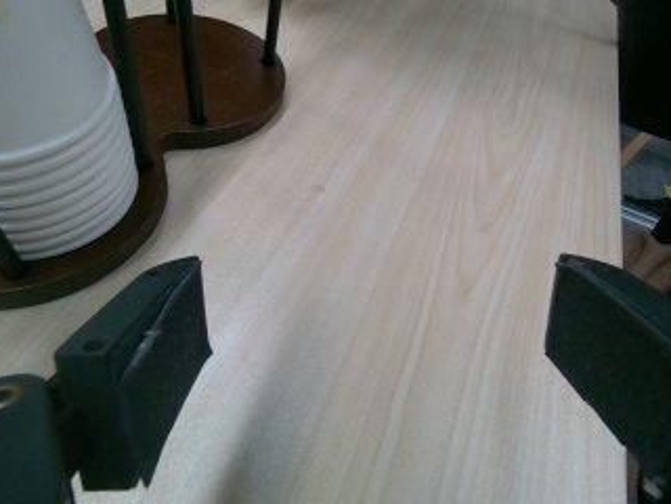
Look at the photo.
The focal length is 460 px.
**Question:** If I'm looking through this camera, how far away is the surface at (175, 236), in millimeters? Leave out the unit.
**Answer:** 185

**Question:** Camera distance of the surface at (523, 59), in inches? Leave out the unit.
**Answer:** 13

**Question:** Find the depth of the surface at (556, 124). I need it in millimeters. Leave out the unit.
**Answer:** 288

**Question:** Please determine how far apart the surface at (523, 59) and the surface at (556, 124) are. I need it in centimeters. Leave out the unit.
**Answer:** 8

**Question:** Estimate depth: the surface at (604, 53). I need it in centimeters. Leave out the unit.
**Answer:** 37

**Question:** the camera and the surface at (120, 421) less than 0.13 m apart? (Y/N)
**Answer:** Y.

